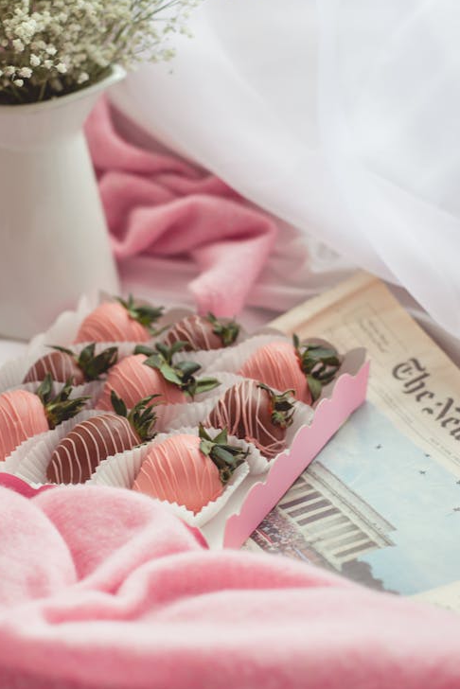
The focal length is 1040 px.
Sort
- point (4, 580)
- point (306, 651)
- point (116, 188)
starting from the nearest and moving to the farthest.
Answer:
point (306, 651) → point (4, 580) → point (116, 188)

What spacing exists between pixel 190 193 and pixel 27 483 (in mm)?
486

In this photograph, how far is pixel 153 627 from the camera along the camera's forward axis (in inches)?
21.0

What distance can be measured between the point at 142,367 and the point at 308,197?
0.82 ft

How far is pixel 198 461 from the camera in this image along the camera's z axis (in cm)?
71

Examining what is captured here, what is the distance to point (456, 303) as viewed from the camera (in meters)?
0.86

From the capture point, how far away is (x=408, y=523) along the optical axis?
0.73 meters

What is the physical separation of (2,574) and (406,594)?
0.25 m

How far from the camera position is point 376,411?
0.85 metres

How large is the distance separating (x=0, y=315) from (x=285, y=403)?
34 centimetres

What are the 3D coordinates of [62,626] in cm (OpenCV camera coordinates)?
(-8, 14, 53)

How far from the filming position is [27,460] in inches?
29.5

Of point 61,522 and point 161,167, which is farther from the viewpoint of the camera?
point 161,167

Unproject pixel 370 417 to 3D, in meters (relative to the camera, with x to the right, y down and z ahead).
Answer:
(0.11, 0.06, 0.84)

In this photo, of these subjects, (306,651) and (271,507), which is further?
(271,507)

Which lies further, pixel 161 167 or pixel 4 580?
pixel 161 167

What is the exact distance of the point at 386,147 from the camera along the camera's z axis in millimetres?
876

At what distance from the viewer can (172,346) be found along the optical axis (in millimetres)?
841

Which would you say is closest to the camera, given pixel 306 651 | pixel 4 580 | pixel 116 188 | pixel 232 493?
pixel 306 651

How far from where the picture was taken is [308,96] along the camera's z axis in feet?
3.17

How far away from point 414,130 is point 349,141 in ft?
0.20

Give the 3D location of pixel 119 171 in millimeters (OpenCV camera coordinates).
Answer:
(-121, -190, 1138)

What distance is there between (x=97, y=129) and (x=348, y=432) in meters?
0.49
